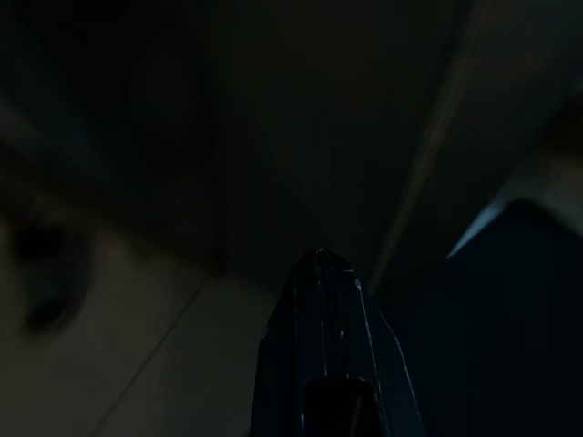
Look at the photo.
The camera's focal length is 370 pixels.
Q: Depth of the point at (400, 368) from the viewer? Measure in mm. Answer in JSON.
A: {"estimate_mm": 68}
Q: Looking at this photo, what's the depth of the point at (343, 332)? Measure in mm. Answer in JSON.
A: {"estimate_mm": 72}
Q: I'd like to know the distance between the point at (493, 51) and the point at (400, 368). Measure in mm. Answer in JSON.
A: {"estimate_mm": 189}
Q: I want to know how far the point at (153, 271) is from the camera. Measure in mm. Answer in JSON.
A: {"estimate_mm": 861}
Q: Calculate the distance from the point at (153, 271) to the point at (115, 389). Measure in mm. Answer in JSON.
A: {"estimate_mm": 254}
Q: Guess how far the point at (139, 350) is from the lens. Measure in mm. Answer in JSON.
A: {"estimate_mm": 763}
